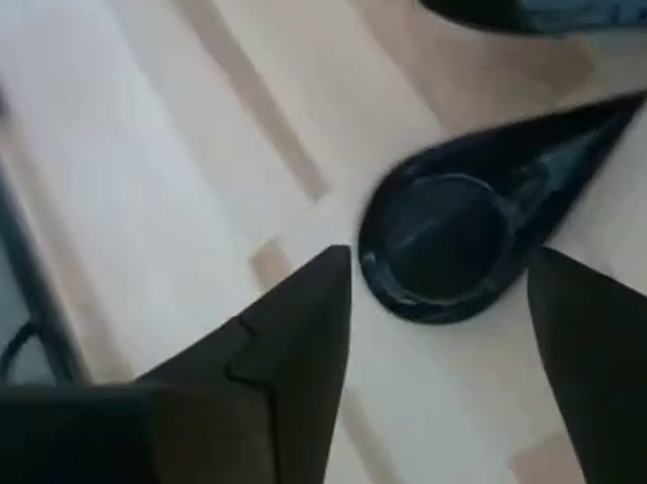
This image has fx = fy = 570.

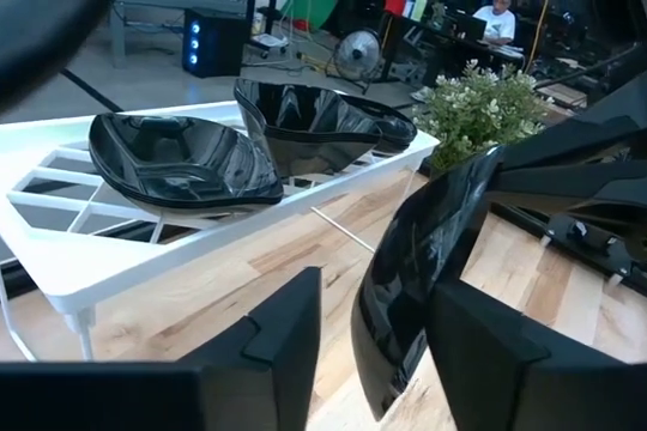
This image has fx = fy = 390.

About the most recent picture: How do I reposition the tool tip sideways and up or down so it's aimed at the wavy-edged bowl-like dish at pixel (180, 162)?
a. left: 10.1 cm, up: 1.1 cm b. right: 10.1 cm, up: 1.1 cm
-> a
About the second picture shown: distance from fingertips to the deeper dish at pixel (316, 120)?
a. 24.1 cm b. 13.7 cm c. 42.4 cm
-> a
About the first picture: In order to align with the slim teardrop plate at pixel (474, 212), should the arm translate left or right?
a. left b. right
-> b
